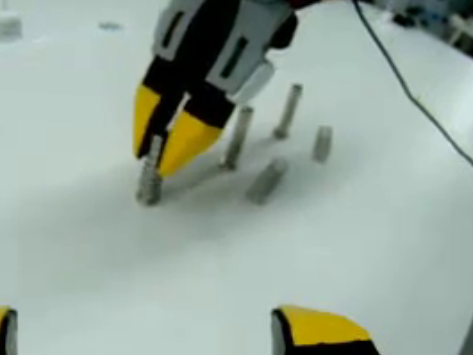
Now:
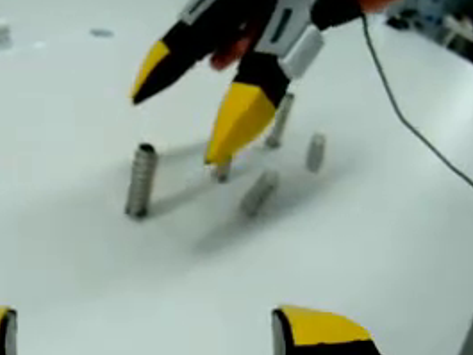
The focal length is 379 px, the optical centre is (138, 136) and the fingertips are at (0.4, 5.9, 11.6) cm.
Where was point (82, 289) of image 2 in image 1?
[91, 279]
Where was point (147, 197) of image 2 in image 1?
[158, 184]
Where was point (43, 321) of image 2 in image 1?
[47, 317]
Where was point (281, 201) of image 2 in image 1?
[288, 192]
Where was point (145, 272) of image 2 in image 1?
[149, 265]
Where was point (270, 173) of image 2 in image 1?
[279, 162]
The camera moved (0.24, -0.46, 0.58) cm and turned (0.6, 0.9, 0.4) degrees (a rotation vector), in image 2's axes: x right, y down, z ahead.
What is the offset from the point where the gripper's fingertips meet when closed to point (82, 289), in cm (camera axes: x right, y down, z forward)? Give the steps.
Same point in image 1: (91, 279)
Lens distortion: too large to triangulate
Depth by eye: about 20.6 cm
Right of the camera: about -3.2 cm
Down from the camera: about 8.9 cm
Offset = (right, down, depth) - fingertips = (-3.2, 8.9, 20.6) - (0.4, 5.9, 11.6) = (-3.6, 3.0, 9.0) cm
Between the fingers? no
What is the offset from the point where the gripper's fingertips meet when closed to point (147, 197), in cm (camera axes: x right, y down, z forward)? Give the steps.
Same point in image 1: (158, 184)
Lens distortion: small
Without the rotation = (158, 184) rotated by (-0.6, -0.9, -0.4) degrees = (152, 188)
Shift in y = 188 - 197 = -9 px, too small to triangulate
Depth by eye: about 25.3 cm
Right of the camera = (x - centre x) * depth / focal length = (147 - 138) * 25.3 / 379 = 0.6 cm
Down from the camera = (y - centre y) * depth / focal length = (197 - 136) * 25.3 / 379 = 4.1 cm
Offset = (right, down, depth) - fingertips = (0.6, 4.1, 25.3) - (0.4, 5.9, 11.6) = (0.2, -1.8, 13.7) cm
Between the fingers? no
